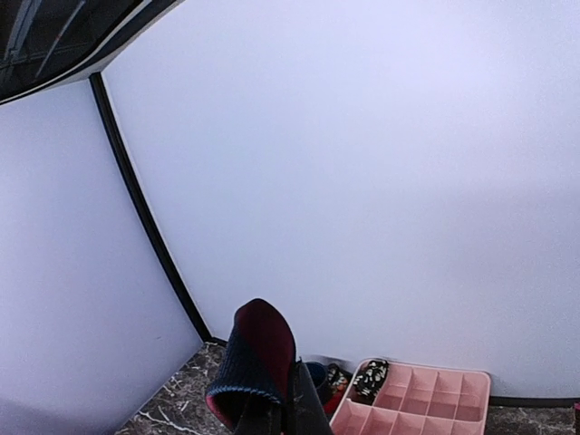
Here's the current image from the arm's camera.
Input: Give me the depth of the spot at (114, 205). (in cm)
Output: Looks like 80.5 centimeters.
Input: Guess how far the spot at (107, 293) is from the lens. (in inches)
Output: About 30.5 inches from the camera.
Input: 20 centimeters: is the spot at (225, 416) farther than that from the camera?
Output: no
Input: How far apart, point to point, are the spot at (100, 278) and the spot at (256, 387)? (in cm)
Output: It's about 86.2 centimeters.
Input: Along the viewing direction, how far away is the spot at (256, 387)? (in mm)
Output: Roughly 72 millimeters from the viewpoint.
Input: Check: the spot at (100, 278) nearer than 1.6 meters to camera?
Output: yes
